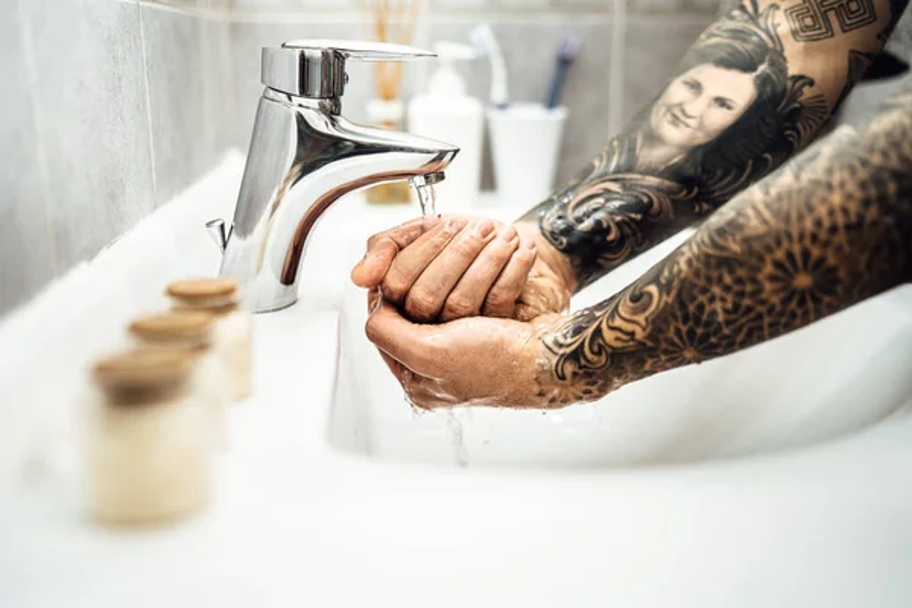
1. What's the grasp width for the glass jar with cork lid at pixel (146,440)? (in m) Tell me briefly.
Probably around 0.06 meters.
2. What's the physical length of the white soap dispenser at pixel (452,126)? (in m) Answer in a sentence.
I'd put the white soap dispenser at pixel (452,126) at 0.16 meters.
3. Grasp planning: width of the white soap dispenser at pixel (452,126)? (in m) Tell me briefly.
Looks like 0.07 meters.
